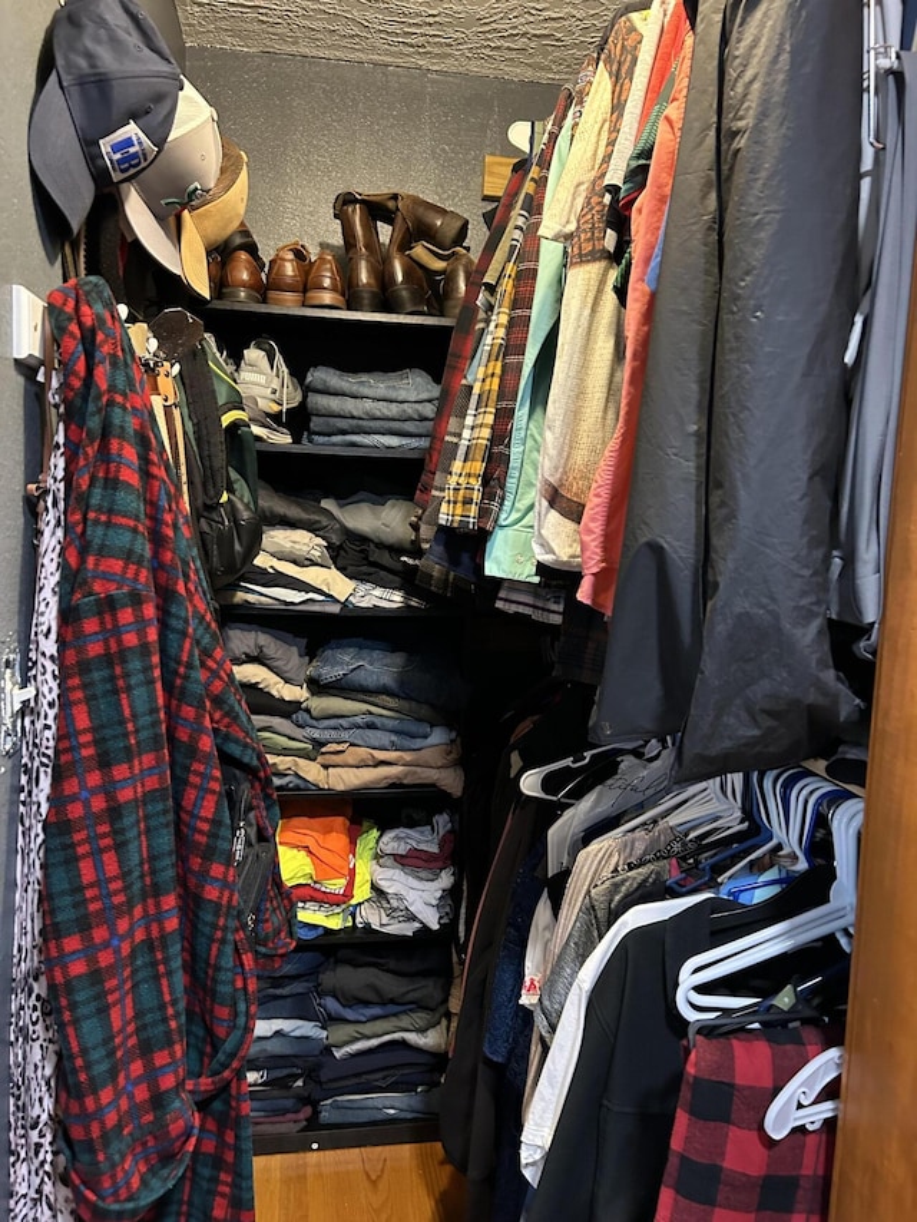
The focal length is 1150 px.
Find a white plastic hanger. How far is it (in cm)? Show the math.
Pixel: (775, 933)
Endpoints: (684, 1016), (861, 824)
Span in the image = √((861 - 684)² + (1016 - 824)²) = 261 px
True span ≈ 35.1 cm
Distance from the camera = focal length × true span / span in the image = 1150 × 35.1 / 261 = 154.7 cm
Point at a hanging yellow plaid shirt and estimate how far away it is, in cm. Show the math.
Pixel: (486, 386)
Endpoints: (457, 529), (543, 142)
Span in the image = √((543 - 457)² + (529 - 142)²) = 396 px
True span ≈ 67.7 cm
Distance from the camera = focal length × true span / span in the image = 1150 × 67.7 / 396 = 196.6 cm
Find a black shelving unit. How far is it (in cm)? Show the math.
Pixel: (318, 622)
Endpoints: (335, 313), (370, 1143)
Span in the image = √((370 - 335)² + (1143 - 313)²) = 831 px
True span ≈ 195.8 cm
Distance from the camera = focal length × true span / span in the image = 1150 × 195.8 / 831 = 271.0 cm
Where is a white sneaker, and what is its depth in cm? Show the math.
Pixel: (268, 377)
Endpoints: (250, 347), (287, 410)
Span in the image = √((287 - 250)² + (410 - 347)²) = 73 px
True span ≈ 15.7 cm
Distance from the camera = focal length × true span / span in the image = 1150 × 15.7 / 73 = 247.3 cm
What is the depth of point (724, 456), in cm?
136.4
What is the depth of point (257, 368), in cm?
246.7
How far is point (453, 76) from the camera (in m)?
2.742
